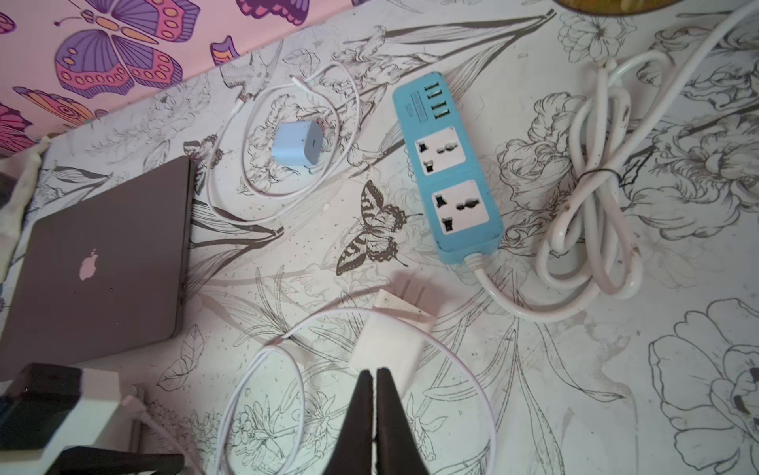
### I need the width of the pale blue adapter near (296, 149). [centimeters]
Approximately 5.1 centimeters.

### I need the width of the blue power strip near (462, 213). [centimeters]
Approximately 4.9 centimeters.

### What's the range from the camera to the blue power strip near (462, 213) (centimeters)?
Approximately 20.1 centimeters.

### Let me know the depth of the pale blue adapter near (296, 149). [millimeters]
Approximately 274 millimeters.

